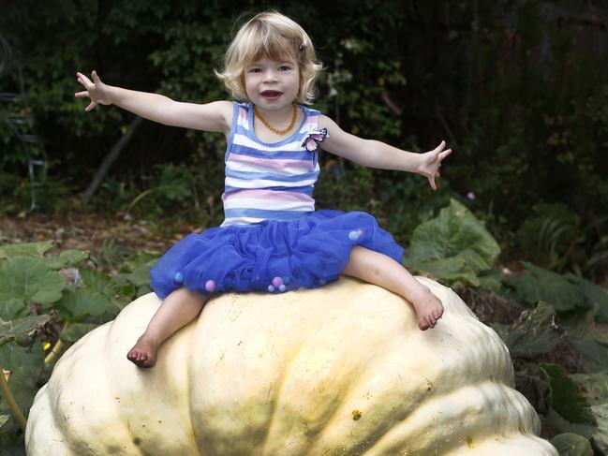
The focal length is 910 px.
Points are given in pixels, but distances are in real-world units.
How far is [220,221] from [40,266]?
9.87ft

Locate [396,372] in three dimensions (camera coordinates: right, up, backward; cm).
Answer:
(20, -31, -194)

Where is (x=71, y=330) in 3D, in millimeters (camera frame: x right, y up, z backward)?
(-745, -330, -2904)

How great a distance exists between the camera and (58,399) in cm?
213

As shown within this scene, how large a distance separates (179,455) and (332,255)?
1.84 ft

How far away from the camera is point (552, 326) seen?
10.00 feet

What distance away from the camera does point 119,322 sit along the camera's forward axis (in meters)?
2.22

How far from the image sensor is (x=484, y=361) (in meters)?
2.10

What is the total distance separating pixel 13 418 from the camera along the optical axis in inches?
97.9

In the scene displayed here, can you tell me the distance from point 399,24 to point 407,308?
538cm

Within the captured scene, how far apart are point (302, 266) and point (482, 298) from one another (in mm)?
1594

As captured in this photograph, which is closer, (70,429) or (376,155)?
(70,429)

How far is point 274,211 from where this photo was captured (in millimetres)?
2295

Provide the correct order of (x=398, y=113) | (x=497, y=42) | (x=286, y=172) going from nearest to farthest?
(x=286, y=172)
(x=497, y=42)
(x=398, y=113)

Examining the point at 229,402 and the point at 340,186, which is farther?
the point at 340,186

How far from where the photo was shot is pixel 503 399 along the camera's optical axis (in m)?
2.10

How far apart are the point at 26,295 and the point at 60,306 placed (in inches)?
4.9

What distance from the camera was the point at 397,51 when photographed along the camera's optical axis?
7246 mm

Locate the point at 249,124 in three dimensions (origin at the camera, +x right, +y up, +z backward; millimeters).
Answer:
(-142, 271, -2359)

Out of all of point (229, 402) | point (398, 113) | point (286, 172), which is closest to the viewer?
point (229, 402)

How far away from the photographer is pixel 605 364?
10.6 ft

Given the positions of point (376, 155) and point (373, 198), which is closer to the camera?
point (376, 155)

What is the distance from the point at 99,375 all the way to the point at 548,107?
427 centimetres
